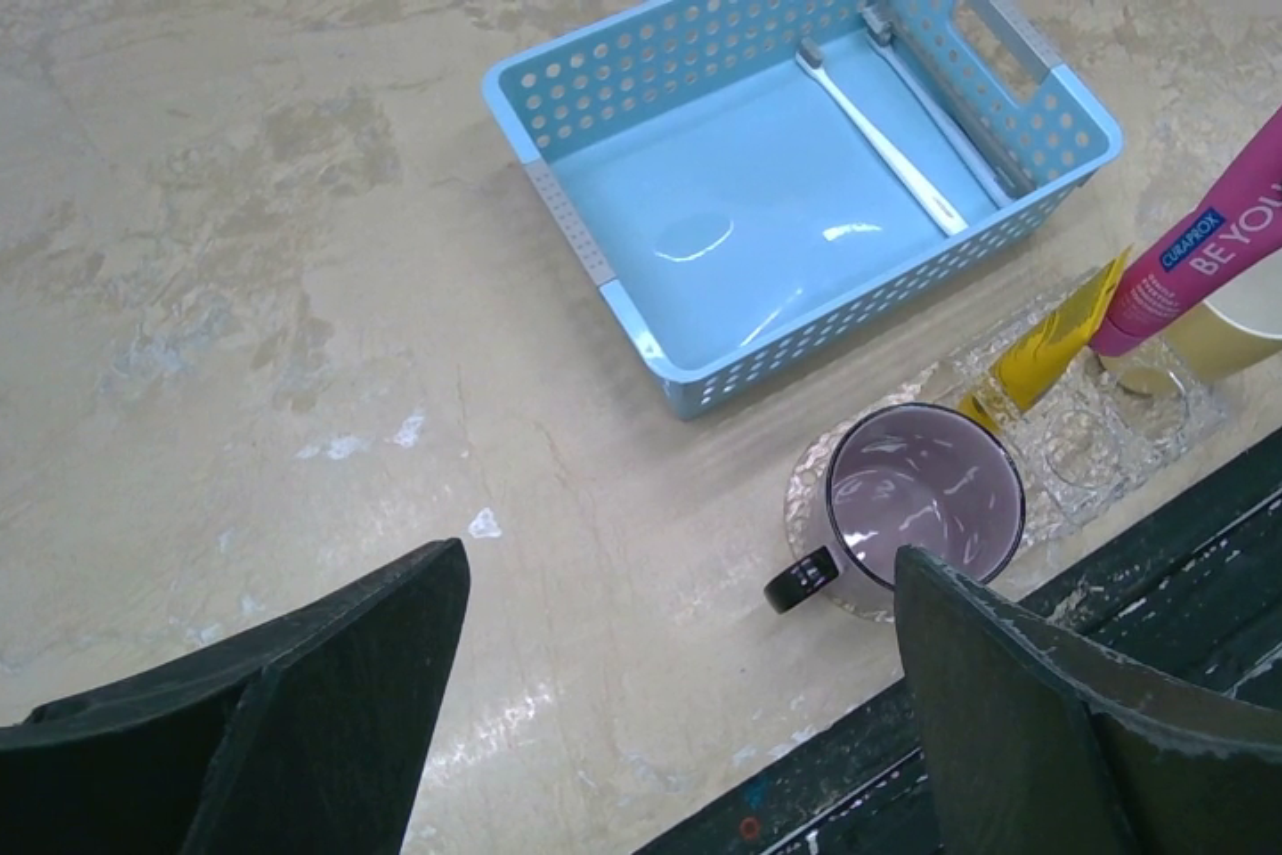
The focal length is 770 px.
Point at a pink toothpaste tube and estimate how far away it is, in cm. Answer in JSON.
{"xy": [1243, 223], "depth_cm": 26.7}
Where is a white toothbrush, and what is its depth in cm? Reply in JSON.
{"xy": [941, 209], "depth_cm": 48.5}
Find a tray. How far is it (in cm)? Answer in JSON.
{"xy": [752, 236], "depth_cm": 47.7}
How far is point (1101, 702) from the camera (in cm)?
7.3
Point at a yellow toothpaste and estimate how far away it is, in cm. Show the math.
Pixel: (1035, 360)
Endpoints: (978, 422), (1124, 265)
Size in the image = √((1124 − 978)² + (422 − 265)²) = 214 px
Actual size ≈ 9.4 cm
Depth = focal length × actual size ÷ size in the image = 770 × 9.4 ÷ 214 = 33.8 cm
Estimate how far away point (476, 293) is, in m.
0.455
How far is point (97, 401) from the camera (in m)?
0.419
